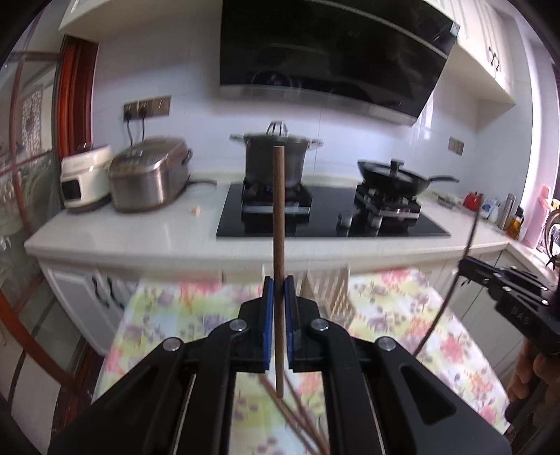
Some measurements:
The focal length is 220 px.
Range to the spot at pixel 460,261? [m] 0.161 metres from the camera.
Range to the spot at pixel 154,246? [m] 0.449 metres from the camera.
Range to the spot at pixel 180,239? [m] 0.489 metres from the camera.
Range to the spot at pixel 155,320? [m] 0.374 metres from the camera.
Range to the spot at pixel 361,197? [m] 0.834 metres from the camera.
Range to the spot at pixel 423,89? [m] 0.640 metres from the camera.
